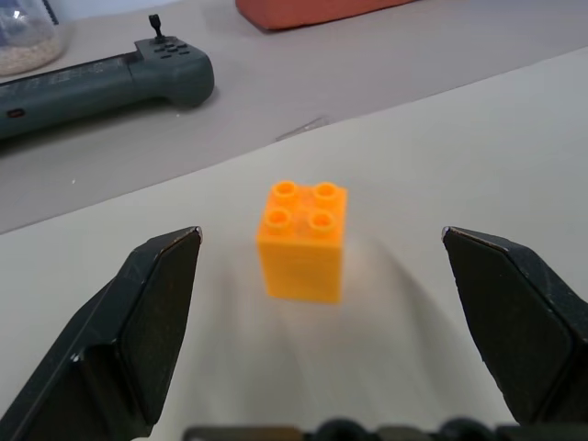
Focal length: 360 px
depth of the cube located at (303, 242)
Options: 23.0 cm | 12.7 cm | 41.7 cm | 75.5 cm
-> 12.7 cm
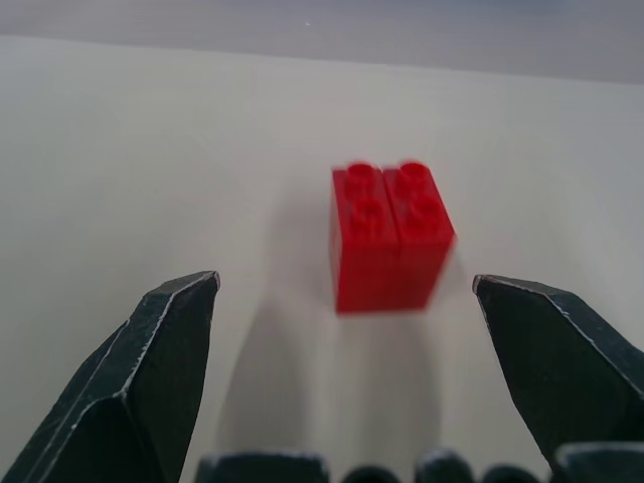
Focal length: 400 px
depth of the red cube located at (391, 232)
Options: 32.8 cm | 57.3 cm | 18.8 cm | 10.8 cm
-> 10.8 cm
